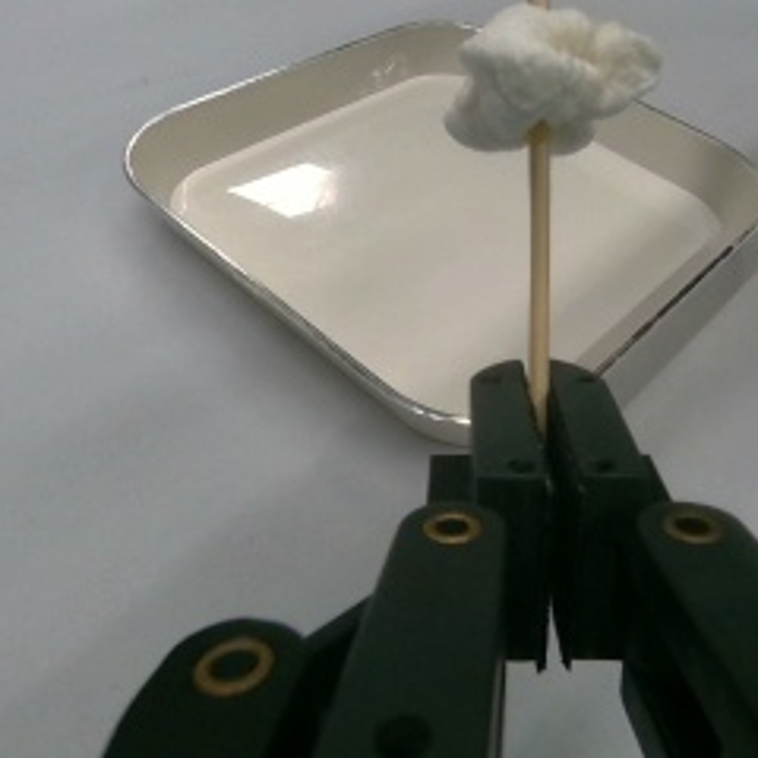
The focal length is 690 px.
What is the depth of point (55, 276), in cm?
18.3
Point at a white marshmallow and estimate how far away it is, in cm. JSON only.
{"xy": [560, 67], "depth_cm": 10.1}
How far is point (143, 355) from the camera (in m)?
0.169
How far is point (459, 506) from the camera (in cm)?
7.5
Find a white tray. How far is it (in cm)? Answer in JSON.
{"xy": [304, 168], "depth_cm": 21.9}
